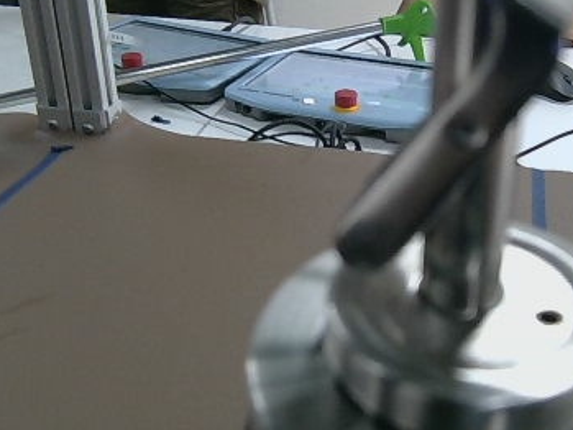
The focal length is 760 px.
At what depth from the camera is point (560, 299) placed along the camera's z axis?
15.9cm

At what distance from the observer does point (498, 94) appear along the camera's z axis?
0.132 m

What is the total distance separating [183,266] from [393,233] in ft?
1.333

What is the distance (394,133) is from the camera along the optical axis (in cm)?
90.9

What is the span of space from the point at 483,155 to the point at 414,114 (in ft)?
2.670

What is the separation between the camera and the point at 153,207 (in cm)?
60.9

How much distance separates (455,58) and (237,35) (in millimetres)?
1158

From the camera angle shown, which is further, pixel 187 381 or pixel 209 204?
pixel 209 204

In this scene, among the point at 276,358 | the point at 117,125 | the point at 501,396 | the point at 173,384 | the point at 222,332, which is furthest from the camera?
the point at 117,125

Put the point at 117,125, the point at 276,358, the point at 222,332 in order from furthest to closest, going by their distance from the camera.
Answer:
the point at 117,125 → the point at 222,332 → the point at 276,358

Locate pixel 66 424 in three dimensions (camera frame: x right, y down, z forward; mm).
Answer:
(-113, 108, 411)

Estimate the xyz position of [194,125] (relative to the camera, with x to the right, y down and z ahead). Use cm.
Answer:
(-11.5, -11.3, 97.3)

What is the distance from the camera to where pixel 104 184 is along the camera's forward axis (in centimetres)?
64.6

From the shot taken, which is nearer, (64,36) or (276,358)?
(276,358)

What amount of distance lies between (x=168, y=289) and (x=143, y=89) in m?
0.589

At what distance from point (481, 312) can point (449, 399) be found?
2.2 centimetres

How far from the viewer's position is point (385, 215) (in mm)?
140

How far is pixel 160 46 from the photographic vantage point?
3.982 feet

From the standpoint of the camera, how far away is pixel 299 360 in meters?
0.169

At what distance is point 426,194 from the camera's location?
0.138m

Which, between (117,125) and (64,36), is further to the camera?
(117,125)

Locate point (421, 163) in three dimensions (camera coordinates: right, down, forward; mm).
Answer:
(25, -10, 138)

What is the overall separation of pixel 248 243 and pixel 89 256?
111mm
